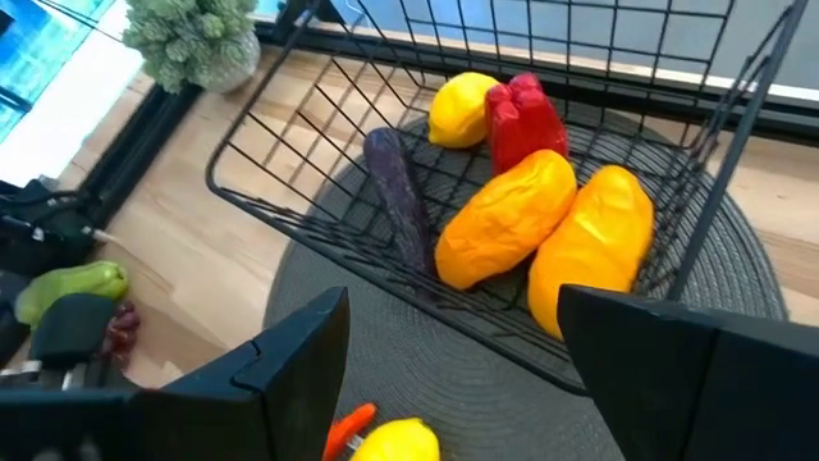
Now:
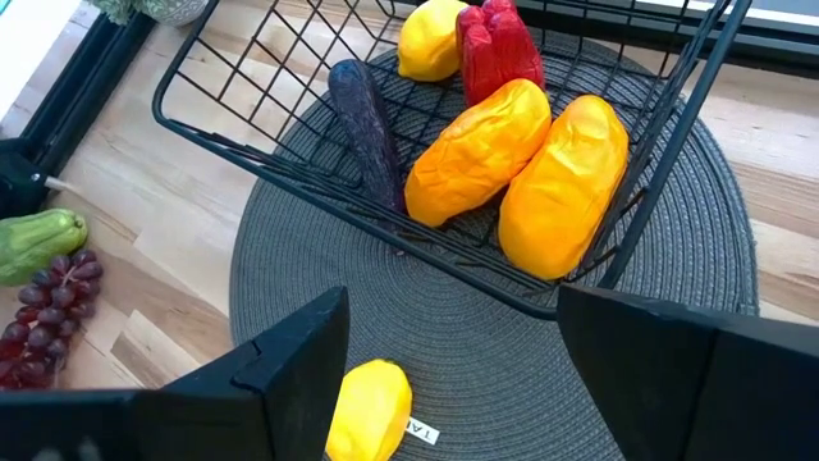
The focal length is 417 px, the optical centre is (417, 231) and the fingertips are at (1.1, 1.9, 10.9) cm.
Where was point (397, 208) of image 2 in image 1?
[426, 269]
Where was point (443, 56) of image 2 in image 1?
[472, 126]
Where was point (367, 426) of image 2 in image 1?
out of view
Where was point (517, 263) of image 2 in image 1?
[545, 327]
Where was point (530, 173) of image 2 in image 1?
[558, 240]
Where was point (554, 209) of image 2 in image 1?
[583, 275]
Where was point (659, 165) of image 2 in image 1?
[691, 240]
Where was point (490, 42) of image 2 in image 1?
[517, 117]
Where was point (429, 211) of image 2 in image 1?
[458, 275]
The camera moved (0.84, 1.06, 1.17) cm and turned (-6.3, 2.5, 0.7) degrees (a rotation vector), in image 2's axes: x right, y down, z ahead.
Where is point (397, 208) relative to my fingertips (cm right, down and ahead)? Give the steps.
In image 1: (426, 269)
Lens distortion: small
Corrected for the turn = (426, 269) rotated by (6.3, -2.5, -0.7) degrees = (408, 223)
Parallax in y = 223 - 208 = 15 px
Pixels from centre = 223 - 231 = -8 px
Depth = (focal length · move down - pixels from centre · move ahead) / parallax = (417 · 1.06 - (-8) · 1.17) / 15 = (442.02 - (-9.36)) / 15 = 451.38 / 15 = 30.1 cm
Right of the camera = (x - centre x) · depth / focal length = (397 - 417) · 30.1 / 417 = -1.4 cm
Down from the camera = (y - centre y) · depth / focal length = (208 - 231) · 30.1 / 417 = -1.7 cm
From the fingertips = (right, down, depth) - fingertips = (-1.4, -1.7, 30.1) - (1.1, 1.9, 10.9) = (-2.5, -3.6, 19.2) cm
Between the fingers? no
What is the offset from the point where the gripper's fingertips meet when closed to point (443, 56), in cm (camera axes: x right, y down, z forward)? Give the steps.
In image 1: (472, 126)
Lens distortion: small
Corrected for the turn = (472, 126) rotated by (6.3, -2.5, -0.7) degrees = (454, 76)
Parallax in y = 76 - 56 = 20 px
Pixels from centre = 76 - 231 = -155 px
Depth = (focal length · move down - pixels from centre · move ahead) / parallax = (417 · 1.06 - (-155) · 1.17) / 20 = (442.02 - (-181.35)) / 20 = 623.37 / 20 = 31.2 cm
Right of the camera = (x - centre x) · depth / focal length = (443 - 417) · 31.2 / 417 = 1.9 cm
Down from the camera = (y - centre y) · depth / focal length = (56 - 231) · 31.2 / 417 = -13.1 cm
From the fingertips = (right, down, depth) - fingertips = (1.9, -13.1, 31.2) - (1.1, 1.9, 10.9) = (0.8, -15.0, 20.3) cm
Between the fingers? no
